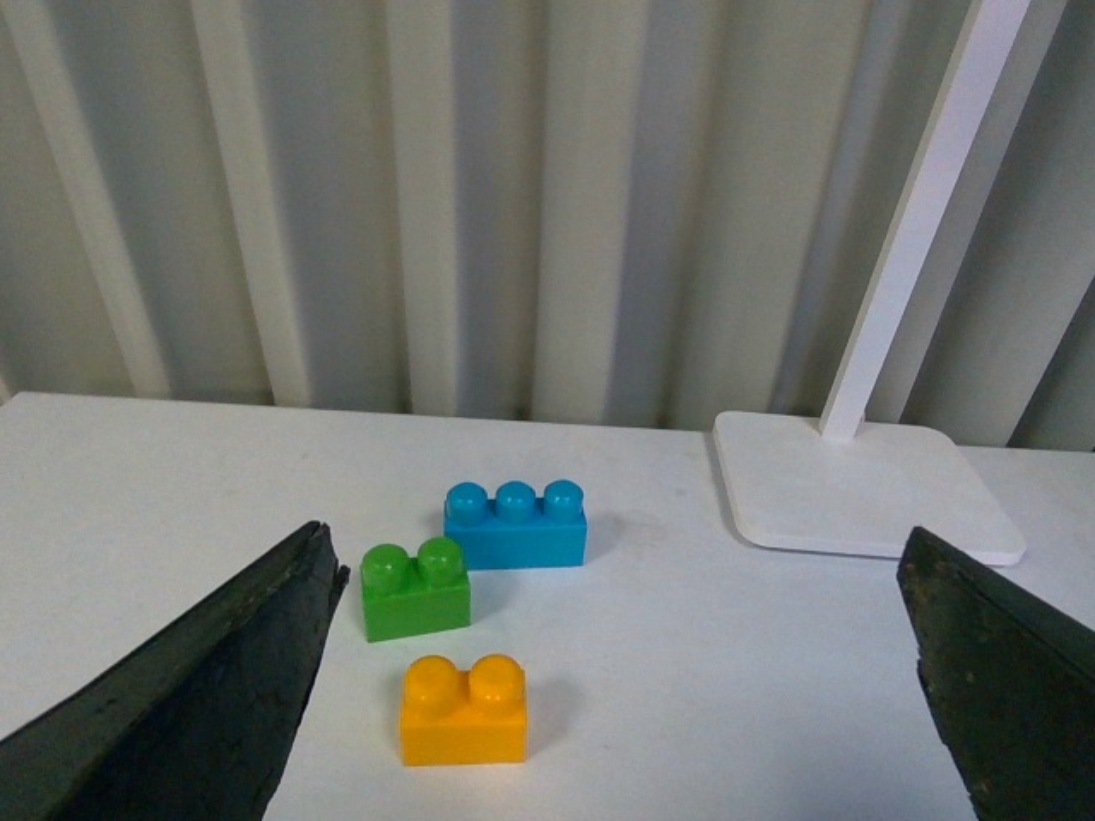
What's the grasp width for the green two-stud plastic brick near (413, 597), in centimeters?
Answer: Somewhere near 6.3 cm.
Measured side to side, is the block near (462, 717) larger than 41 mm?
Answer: Yep
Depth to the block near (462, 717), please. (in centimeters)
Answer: Somewhere near 34.2 cm.
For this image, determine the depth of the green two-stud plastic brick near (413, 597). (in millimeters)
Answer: The green two-stud plastic brick near (413, 597) sits about 409 mm away.
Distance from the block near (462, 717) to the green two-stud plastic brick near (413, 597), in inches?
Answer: The distance is about 3.5 in.
